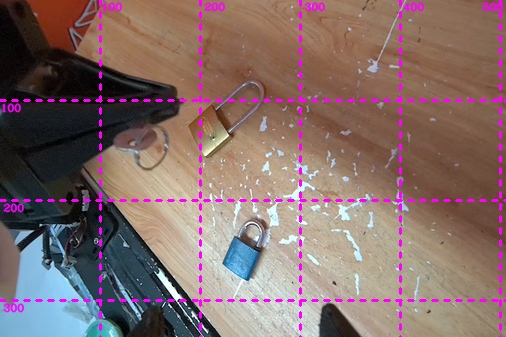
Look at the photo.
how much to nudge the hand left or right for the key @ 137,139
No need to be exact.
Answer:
My estimate is 0.06 m left.
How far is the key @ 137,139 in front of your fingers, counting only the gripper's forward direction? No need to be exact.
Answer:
0.08 m forward.
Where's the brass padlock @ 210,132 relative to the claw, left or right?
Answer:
Left, no doubt.
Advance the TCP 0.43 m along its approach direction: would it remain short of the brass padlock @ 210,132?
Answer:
no
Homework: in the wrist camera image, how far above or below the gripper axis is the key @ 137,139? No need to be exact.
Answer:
Around 0.03 m up, I think.
